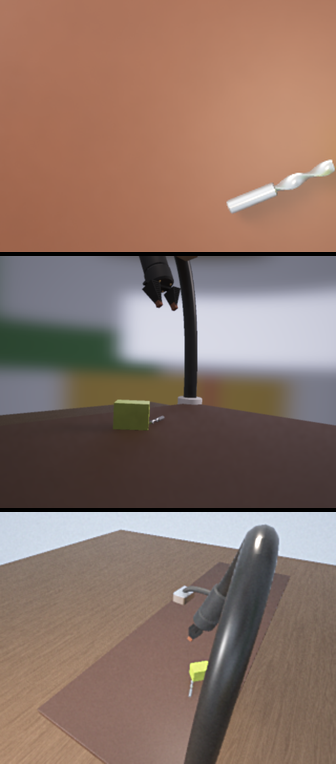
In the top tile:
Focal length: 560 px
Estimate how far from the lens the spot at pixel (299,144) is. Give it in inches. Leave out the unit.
14.0
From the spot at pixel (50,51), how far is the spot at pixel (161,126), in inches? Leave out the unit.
3.4
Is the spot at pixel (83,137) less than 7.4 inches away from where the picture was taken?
Nope
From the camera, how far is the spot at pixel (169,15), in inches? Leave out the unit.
14.4
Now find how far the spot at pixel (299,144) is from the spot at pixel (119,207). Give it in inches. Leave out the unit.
4.8
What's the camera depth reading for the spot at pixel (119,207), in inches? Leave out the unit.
14.7
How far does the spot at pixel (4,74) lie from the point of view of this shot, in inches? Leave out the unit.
15.1
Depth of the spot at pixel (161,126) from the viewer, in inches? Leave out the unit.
14.5
